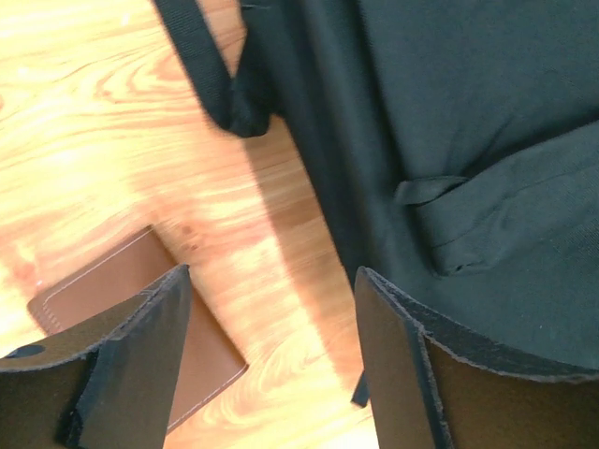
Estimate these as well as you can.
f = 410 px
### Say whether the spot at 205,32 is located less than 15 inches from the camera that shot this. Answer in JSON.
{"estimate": true}

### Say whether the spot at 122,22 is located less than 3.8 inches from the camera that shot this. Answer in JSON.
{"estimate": false}

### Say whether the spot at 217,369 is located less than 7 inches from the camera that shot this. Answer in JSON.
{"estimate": false}

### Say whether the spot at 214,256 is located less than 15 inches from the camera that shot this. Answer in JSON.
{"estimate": true}

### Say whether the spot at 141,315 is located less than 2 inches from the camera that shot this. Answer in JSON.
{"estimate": false}

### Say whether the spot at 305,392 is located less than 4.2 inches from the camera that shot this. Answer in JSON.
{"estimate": false}

